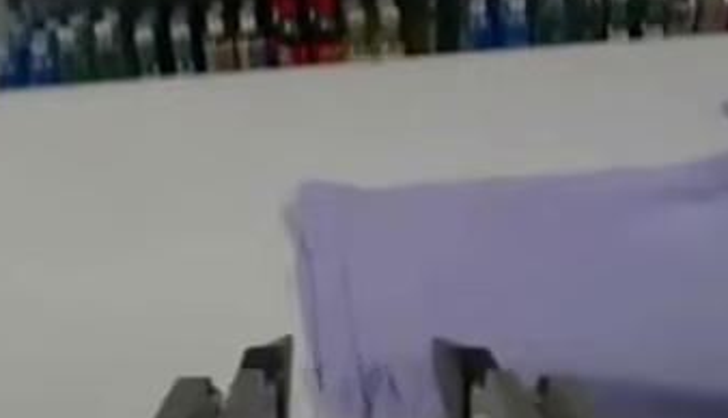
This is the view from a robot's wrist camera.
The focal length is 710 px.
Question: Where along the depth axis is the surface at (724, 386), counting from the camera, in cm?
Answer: 34.2

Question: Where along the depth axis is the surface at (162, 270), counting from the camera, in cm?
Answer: 42.6

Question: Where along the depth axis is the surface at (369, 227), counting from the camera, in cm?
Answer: 45.7

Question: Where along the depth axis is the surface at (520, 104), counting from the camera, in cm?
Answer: 58.9

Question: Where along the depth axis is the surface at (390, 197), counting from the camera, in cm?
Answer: 48.3

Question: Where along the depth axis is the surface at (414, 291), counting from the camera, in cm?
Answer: 40.6

